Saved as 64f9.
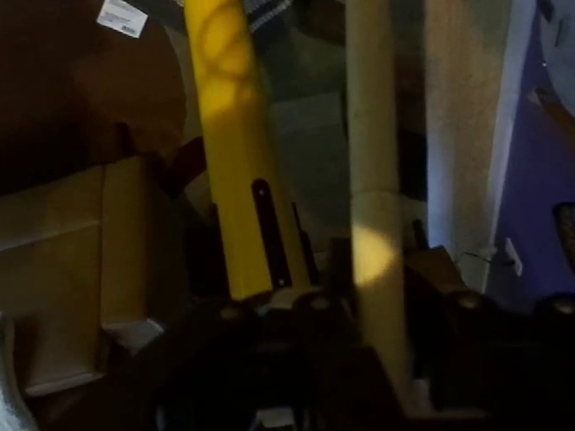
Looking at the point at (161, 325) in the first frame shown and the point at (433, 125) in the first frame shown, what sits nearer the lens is the point at (161, 325) in the first frame shown.
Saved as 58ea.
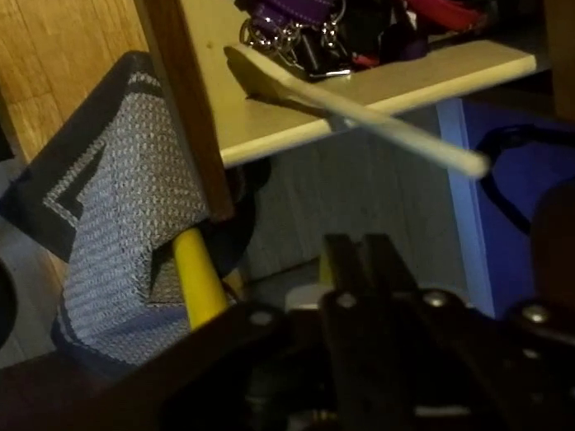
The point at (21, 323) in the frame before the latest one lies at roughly 1.35m from the camera.
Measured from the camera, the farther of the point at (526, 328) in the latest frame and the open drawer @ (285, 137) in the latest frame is the open drawer @ (285, 137) in the latest frame.
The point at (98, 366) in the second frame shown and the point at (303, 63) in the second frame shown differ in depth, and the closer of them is the point at (303, 63) in the second frame shown.
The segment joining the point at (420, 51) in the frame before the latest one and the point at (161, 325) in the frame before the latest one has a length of 0.98m.
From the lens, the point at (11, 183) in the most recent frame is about 1.25m away.
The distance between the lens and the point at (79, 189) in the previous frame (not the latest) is 1.54m.
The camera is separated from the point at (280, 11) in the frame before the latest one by 1.43m.
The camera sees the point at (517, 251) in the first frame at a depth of 2.28m.
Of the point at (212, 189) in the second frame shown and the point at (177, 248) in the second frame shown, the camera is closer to the point at (212, 189) in the second frame shown.
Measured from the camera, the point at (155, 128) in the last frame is 1.16m away.
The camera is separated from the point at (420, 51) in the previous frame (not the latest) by 1.65m.
